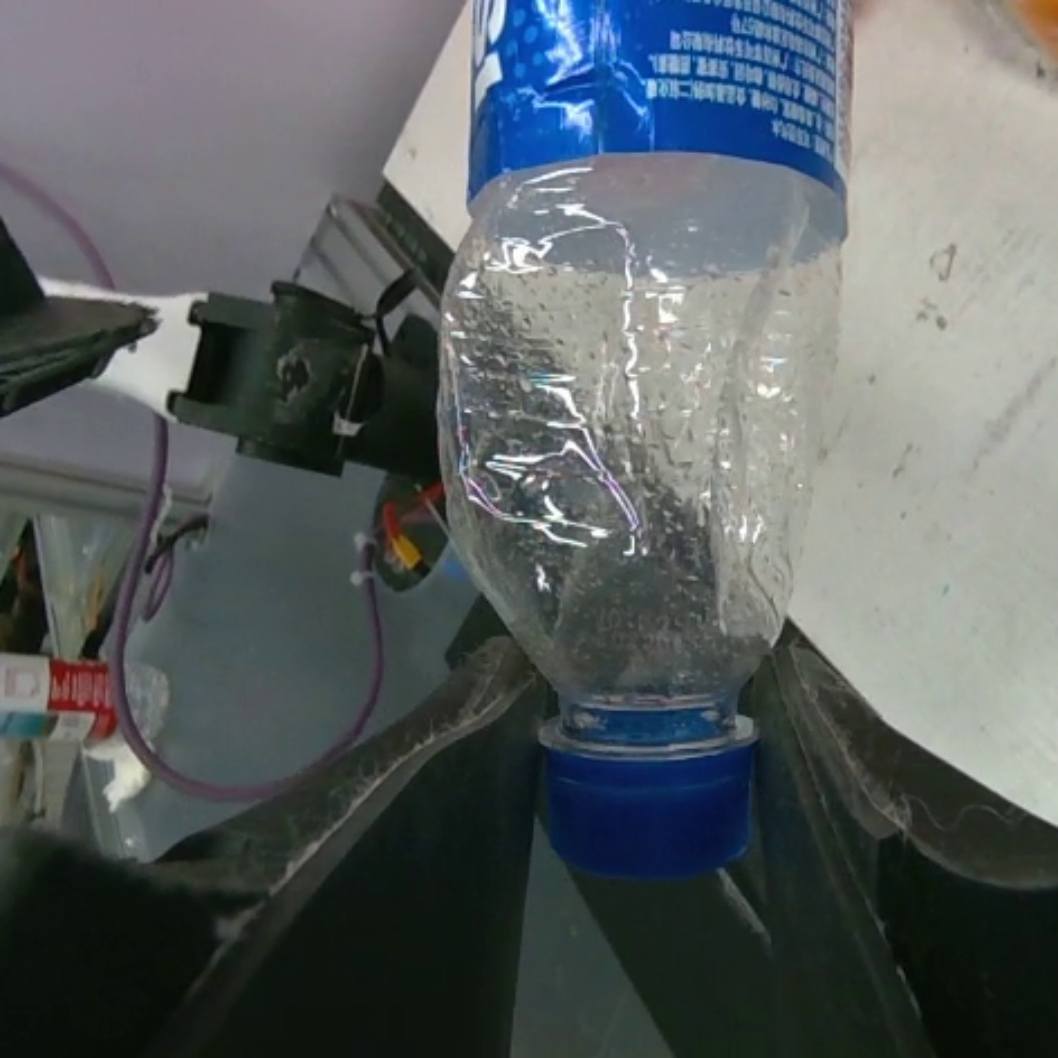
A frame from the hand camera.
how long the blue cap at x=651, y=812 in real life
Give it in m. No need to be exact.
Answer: 0.03 m
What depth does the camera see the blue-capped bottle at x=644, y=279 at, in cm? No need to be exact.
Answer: 12 cm
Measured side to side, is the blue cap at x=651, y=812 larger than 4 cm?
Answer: No
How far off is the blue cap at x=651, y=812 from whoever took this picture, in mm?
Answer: 122 mm
